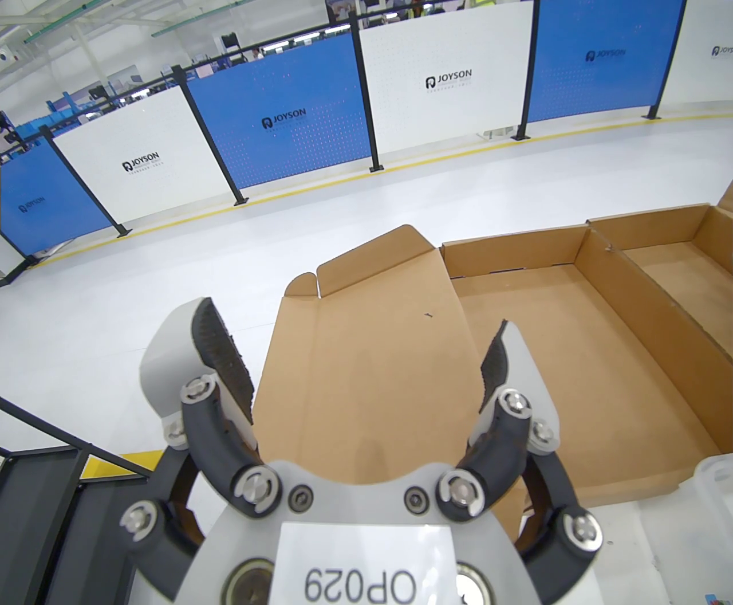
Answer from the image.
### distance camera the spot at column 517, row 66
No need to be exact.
2.1 m

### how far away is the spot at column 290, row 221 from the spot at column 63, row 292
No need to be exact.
2.1 m

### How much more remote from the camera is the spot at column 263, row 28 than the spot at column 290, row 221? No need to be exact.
0.7 m

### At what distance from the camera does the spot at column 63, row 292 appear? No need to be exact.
2.2 m

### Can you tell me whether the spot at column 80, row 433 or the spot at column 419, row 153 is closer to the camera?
the spot at column 80, row 433

